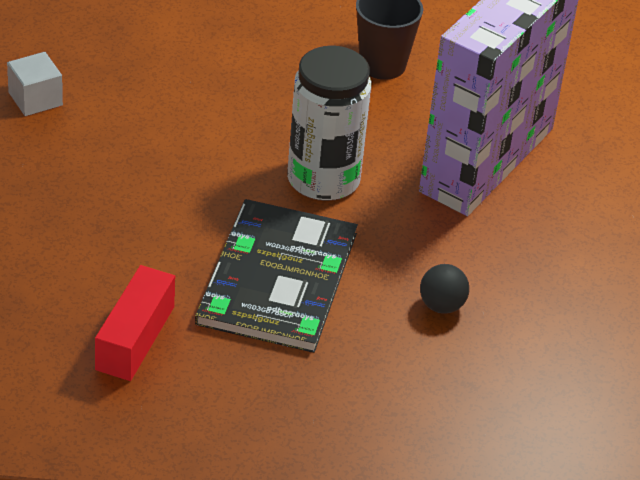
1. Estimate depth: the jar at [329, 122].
Approx. 2.0 m.
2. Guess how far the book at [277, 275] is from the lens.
Approx. 1.9 m.
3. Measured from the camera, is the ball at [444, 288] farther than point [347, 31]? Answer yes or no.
No.
